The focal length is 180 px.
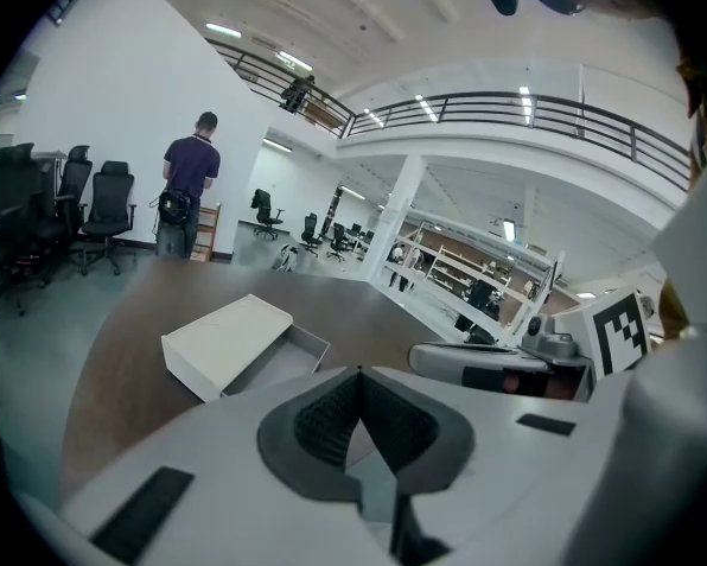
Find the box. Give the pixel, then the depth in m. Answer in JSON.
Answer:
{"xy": [228, 336], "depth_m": 0.293}

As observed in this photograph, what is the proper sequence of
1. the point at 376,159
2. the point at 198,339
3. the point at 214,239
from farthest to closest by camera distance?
the point at 376,159 → the point at 214,239 → the point at 198,339

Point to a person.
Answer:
(193, 183)

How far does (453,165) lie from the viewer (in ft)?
6.691

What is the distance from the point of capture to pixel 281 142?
3.810 m

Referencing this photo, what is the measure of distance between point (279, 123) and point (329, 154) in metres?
1.367

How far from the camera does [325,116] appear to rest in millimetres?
3421

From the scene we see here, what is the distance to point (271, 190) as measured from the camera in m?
4.447

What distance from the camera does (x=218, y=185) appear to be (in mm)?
1779

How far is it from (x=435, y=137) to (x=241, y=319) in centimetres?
301.8

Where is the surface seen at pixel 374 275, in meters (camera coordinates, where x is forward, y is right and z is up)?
(2.810, 0.329, 0.113)

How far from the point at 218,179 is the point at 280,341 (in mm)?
2461

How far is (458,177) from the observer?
281.9 centimetres

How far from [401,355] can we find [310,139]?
4.568 m

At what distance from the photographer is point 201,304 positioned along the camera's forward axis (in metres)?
0.425

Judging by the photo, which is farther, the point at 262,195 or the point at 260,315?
the point at 262,195

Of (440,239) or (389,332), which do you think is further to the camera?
(440,239)

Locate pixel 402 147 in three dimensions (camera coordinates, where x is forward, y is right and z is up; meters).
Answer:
(2.393, 0.786, 2.167)

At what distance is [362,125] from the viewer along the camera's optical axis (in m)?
3.497
